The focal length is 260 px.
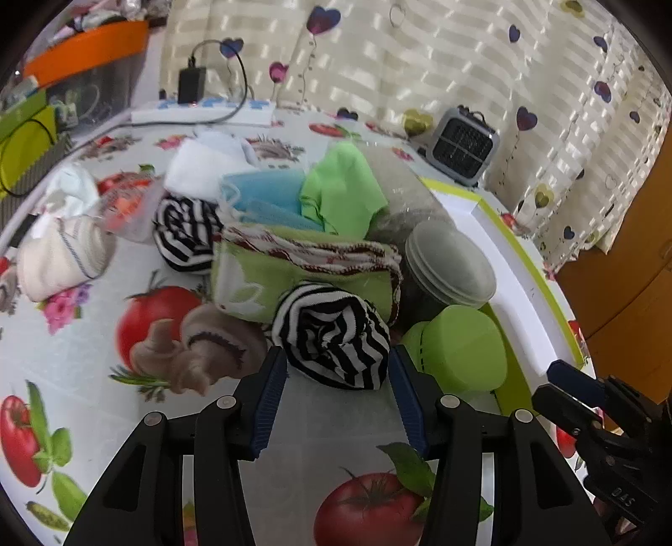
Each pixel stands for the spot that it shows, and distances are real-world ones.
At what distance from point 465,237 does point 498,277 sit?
0.14m

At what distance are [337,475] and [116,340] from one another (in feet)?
0.50

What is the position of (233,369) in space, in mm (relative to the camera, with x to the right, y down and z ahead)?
(-57, 48, 133)

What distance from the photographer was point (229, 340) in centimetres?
14.2

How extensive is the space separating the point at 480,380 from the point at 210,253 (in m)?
0.17

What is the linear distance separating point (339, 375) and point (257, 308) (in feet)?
0.19

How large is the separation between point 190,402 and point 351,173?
18.8cm

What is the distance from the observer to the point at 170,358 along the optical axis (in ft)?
0.40

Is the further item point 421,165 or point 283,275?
point 421,165

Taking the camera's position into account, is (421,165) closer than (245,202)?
No

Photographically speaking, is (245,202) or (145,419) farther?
(245,202)

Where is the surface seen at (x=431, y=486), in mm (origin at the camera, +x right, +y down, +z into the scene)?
(60, 125, 116)

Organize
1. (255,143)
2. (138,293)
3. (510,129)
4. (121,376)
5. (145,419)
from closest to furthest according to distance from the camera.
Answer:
1. (145,419)
2. (121,376)
3. (138,293)
4. (255,143)
5. (510,129)

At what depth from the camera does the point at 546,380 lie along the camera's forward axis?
192 mm

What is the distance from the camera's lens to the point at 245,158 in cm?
20.5

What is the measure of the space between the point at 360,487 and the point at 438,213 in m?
0.19

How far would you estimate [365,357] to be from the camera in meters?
0.12

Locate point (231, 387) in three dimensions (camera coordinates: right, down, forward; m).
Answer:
(-0.057, 0.056, 0.126)

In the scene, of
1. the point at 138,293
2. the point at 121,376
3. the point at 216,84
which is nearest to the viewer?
the point at 121,376

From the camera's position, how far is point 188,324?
0.14 meters

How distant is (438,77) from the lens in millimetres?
379

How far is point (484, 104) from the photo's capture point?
41.9cm

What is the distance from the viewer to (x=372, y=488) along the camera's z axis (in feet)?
0.36
